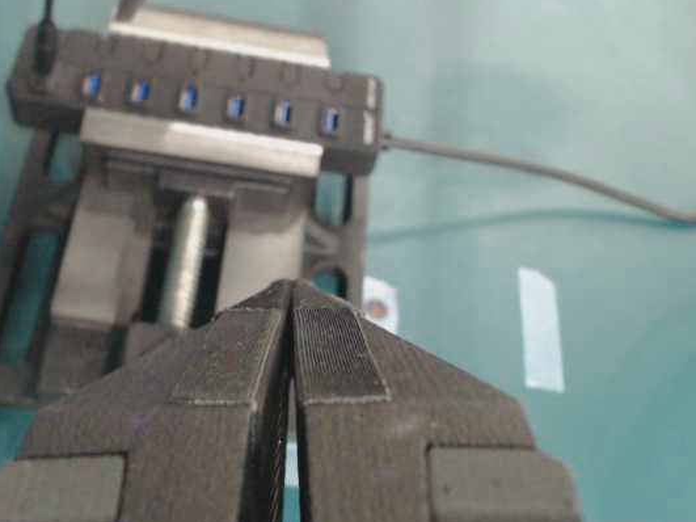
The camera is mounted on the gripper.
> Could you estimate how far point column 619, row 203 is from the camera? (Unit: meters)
around 0.439 meters
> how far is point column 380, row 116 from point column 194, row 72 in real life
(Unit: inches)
around 3.3 inches
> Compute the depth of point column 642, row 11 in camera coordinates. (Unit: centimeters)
around 52.1 centimeters
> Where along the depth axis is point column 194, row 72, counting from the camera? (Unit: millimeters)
around 356 millimeters
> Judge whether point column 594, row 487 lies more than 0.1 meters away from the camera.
yep
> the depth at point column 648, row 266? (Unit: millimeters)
around 422 millimeters
